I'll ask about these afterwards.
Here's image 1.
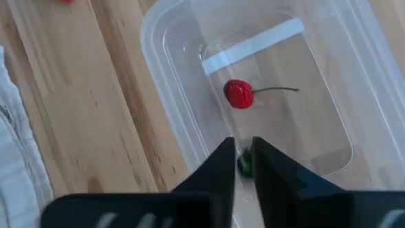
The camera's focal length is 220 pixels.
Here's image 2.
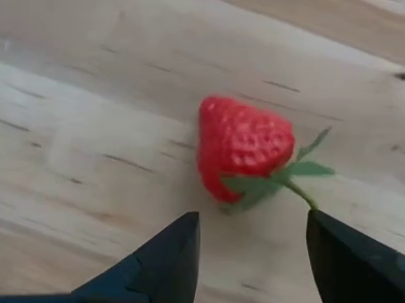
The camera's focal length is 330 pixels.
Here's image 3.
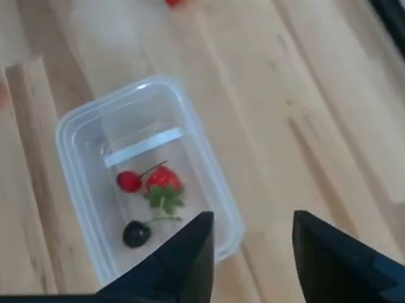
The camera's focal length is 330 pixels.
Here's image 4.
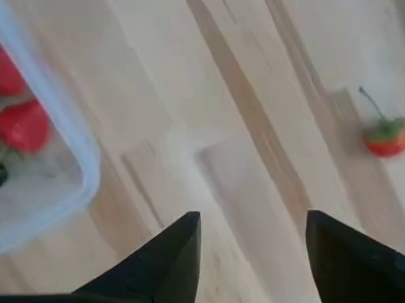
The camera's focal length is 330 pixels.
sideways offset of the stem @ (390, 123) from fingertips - Right by 9.9 centimetres.
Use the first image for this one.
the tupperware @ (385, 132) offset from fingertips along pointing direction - 4.9 centimetres.
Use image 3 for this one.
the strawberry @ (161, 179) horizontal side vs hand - Left.
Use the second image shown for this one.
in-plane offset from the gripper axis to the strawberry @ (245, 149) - Left by 0.4 centimetres / up by 2.4 centimetres.
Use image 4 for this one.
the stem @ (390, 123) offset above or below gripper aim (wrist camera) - Up by 0.5 centimetres.
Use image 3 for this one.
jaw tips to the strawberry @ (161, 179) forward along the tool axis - 18.5 centimetres.
